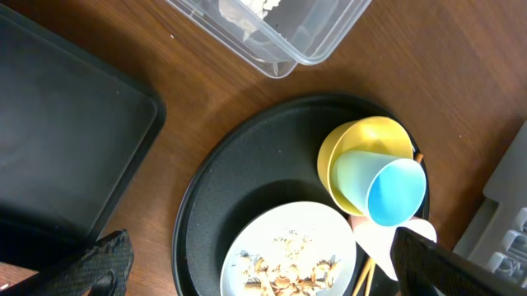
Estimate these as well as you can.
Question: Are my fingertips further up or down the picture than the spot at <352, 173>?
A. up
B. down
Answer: B

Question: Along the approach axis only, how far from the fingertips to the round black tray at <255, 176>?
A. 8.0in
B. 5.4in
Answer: A

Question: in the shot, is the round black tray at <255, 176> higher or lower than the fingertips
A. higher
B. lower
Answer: A

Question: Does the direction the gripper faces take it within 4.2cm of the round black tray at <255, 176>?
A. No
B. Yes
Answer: A

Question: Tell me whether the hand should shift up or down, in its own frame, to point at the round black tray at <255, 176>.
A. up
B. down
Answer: B

